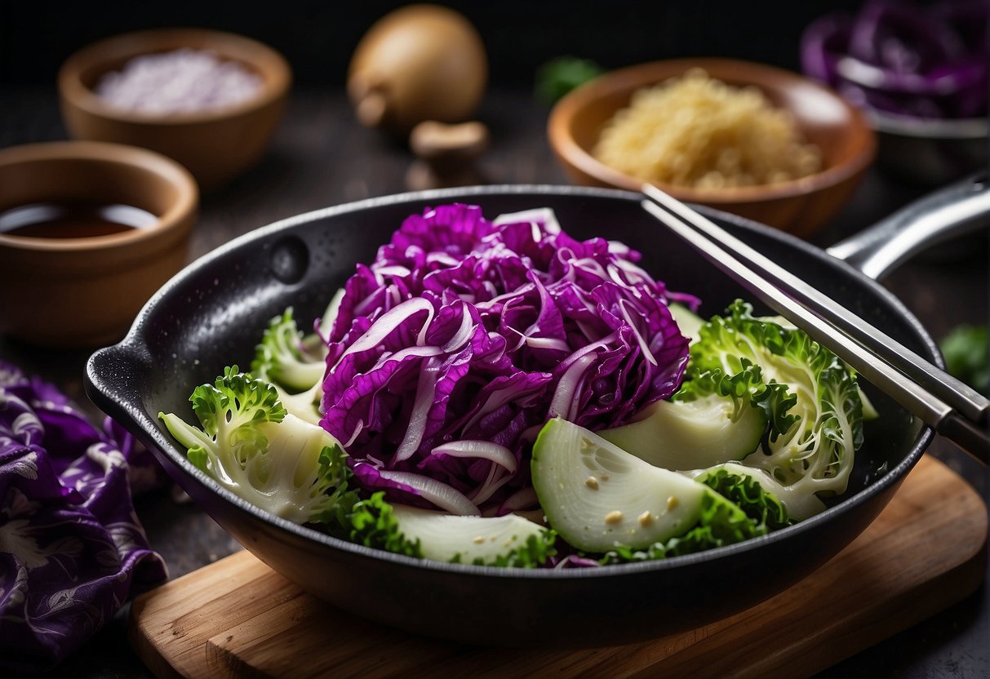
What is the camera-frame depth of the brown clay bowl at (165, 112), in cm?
97.9
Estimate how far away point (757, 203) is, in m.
0.959
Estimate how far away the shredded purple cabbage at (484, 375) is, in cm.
72.7
